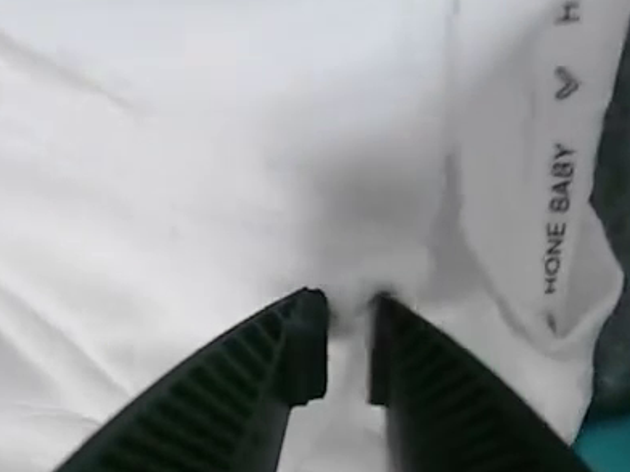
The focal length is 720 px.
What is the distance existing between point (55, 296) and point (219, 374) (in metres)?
0.049

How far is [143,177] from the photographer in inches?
5.09

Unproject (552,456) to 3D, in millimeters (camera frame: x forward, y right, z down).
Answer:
(90, 30, 28)

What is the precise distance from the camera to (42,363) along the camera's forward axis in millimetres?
145

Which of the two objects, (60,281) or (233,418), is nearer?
(233,418)

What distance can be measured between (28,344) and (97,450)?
0.194 ft

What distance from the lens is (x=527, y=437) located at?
0.307 ft

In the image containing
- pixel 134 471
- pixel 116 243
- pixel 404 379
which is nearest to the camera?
pixel 134 471

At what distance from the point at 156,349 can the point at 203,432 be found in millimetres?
48

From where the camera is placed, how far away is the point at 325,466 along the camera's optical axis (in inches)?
5.74

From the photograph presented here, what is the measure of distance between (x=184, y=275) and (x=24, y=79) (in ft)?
0.140

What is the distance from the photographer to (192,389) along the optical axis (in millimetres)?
103

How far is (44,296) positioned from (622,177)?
10.9 centimetres

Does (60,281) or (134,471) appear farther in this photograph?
(60,281)

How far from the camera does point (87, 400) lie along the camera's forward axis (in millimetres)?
147

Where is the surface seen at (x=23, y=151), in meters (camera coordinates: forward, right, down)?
(0.131, -0.050, -0.015)

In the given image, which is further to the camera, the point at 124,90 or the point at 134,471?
the point at 124,90

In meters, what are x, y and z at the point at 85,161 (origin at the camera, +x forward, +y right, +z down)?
(0.130, -0.040, -0.013)

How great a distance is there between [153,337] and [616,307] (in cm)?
9.0

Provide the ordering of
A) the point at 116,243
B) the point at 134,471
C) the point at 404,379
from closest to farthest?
the point at 134,471 → the point at 404,379 → the point at 116,243

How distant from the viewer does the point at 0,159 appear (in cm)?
13.2

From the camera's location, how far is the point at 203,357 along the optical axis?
109 millimetres

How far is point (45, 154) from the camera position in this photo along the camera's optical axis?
0.130m
